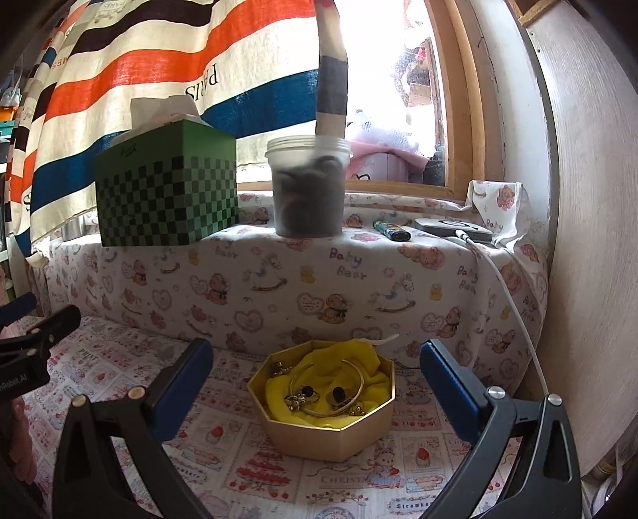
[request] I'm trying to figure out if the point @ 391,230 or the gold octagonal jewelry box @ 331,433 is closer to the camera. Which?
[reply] the gold octagonal jewelry box
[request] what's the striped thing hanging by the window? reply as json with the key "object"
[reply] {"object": "curtain"}
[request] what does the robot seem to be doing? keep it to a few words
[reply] probably handling jewelry in a box
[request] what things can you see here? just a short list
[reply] tissue box, plastic tub, gold box with jewelry, striped curtain, window, patterned cloth, white cable, gripper jaws
